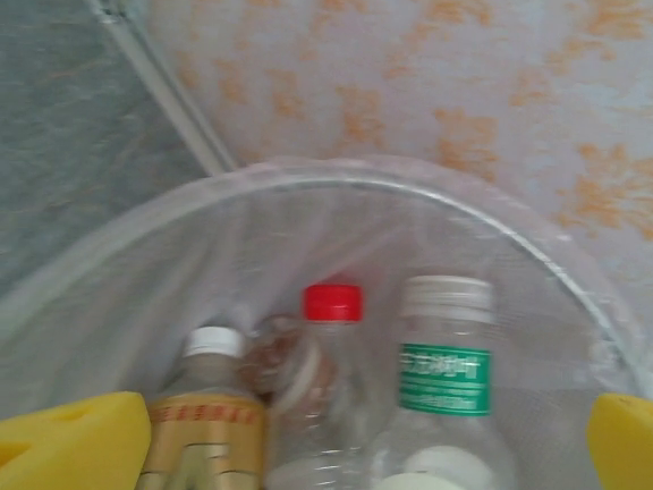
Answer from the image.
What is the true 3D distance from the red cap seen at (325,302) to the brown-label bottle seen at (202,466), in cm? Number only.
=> 9.3
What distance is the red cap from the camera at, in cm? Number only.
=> 22.4
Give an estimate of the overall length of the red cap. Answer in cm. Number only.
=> 3.0
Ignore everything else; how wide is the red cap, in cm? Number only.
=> 1.9
